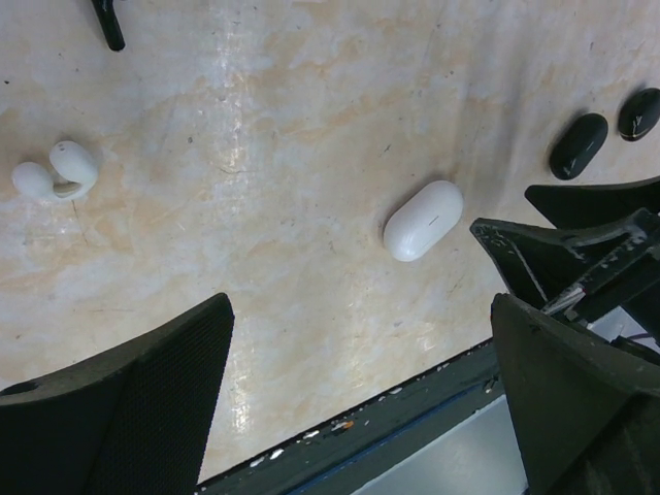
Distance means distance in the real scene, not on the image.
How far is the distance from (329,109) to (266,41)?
0.050m

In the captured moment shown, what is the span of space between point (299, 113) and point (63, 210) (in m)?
0.117

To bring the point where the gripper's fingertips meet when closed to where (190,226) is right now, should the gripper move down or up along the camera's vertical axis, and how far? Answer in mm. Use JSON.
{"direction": "up", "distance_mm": 30}

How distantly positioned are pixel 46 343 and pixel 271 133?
0.145 m

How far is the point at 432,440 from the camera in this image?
19.86 inches

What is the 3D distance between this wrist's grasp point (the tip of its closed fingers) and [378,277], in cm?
18.3

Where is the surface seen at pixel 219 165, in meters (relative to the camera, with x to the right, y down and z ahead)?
(-0.054, -0.040, 0.222)

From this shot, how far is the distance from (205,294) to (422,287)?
186mm

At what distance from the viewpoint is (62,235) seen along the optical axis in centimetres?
19.8

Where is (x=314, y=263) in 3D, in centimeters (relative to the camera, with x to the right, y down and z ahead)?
(-1.0, 1.0, 28.7)

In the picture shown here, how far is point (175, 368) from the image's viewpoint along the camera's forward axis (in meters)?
0.106

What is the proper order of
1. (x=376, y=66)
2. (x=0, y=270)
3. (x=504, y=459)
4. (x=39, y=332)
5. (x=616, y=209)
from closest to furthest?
(x=0, y=270) → (x=39, y=332) → (x=376, y=66) → (x=616, y=209) → (x=504, y=459)

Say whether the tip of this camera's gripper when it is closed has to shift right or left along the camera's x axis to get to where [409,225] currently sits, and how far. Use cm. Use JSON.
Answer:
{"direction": "right", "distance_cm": 4.3}

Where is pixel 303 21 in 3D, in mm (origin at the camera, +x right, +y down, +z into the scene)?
(-12, -108, 213)

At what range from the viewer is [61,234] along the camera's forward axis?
0.197 m

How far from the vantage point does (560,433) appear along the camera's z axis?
9.4 cm

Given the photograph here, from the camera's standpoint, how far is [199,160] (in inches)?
8.50

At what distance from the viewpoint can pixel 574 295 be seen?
0.838ft

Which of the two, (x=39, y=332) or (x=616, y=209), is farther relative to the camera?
(x=616, y=209)

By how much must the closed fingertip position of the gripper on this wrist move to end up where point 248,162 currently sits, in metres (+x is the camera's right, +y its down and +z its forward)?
(-0.052, -0.062, 0.081)

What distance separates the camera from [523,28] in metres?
0.298

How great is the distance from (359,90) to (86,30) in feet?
0.432

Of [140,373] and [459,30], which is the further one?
[459,30]

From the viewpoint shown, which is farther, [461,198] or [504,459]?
[504,459]

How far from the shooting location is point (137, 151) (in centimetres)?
19.9

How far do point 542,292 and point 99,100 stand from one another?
0.262 metres

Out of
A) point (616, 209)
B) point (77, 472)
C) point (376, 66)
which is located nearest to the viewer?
point (77, 472)
